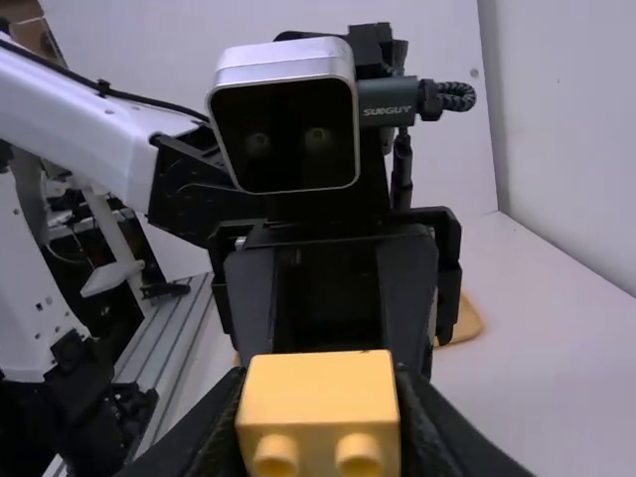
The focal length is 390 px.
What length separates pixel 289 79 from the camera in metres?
0.105

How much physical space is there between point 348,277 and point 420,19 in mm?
742

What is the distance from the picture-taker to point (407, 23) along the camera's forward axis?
28.54 inches

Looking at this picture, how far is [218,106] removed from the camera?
4.34 inches

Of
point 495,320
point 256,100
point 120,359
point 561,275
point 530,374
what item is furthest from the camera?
point 120,359

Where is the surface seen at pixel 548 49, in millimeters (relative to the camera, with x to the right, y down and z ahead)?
(364, -309, 614)

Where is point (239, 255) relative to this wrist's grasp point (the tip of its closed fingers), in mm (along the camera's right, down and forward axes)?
(-29, -30, 46)

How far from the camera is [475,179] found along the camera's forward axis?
33.40 inches

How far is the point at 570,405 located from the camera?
408 millimetres

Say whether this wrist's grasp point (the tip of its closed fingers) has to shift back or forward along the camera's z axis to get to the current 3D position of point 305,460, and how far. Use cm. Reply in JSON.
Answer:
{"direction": "back", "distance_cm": 1.8}

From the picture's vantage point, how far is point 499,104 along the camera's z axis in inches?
31.17

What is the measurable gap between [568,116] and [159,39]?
0.713 metres

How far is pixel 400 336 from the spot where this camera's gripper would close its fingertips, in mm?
30

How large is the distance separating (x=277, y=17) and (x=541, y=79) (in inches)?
18.61

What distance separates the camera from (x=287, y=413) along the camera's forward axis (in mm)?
75

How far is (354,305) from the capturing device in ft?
0.512

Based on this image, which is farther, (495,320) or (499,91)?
(499,91)

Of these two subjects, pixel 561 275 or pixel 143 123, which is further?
pixel 561 275

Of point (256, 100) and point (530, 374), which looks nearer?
point (256, 100)

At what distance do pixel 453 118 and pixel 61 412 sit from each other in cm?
79.5

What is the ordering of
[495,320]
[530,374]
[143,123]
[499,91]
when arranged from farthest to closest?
[499,91] > [495,320] > [530,374] > [143,123]

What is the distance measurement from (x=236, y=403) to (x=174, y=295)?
0.854 meters

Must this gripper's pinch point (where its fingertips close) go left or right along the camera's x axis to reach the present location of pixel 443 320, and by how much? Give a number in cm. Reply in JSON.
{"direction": "right", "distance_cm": 5.4}

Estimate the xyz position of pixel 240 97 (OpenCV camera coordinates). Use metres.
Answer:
(-0.022, -0.040, 0.108)

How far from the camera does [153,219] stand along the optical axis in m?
0.240

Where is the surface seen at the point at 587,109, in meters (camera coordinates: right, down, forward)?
(0.392, -0.195, 0.563)

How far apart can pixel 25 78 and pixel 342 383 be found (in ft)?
0.903
